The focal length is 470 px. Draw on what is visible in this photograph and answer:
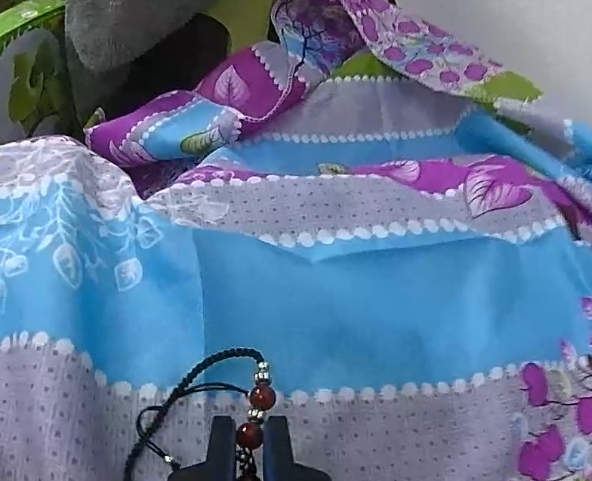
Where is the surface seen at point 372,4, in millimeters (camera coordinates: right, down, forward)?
(81, -239, 422)

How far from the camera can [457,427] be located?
159mm

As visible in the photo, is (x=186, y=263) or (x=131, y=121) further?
(x=131, y=121)

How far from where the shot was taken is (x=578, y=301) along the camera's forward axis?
21.3cm

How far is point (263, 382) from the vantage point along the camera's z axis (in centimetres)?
12.7

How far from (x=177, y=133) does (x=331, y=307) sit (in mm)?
284

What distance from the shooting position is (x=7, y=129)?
1.605ft

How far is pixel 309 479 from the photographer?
8.7 centimetres

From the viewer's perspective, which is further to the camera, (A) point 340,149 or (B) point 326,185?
(A) point 340,149

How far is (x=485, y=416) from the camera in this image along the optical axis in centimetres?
16.4

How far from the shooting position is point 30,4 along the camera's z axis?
0.480m

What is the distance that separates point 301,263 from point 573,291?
0.150 m

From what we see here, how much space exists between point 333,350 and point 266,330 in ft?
0.085

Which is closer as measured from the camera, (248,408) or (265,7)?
(248,408)

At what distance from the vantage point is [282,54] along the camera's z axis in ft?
1.386

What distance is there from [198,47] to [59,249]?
1.226 ft

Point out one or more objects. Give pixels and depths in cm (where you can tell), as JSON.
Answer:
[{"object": "red-beaded bracelet", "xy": [251, 435]}, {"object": "patterned cloth", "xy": [328, 282], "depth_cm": 18.6}]

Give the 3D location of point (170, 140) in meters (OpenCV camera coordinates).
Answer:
(-0.112, -0.093, 0.406)
